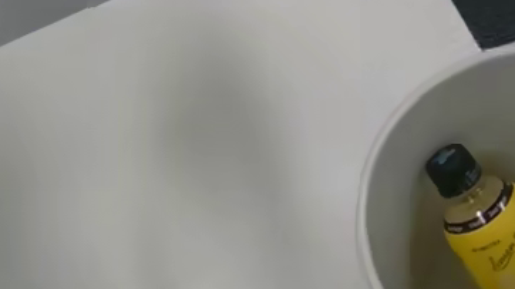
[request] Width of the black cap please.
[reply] 3.0 cm.
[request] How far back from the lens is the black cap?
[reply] 36.5 cm.
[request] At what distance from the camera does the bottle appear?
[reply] 36.2 cm.
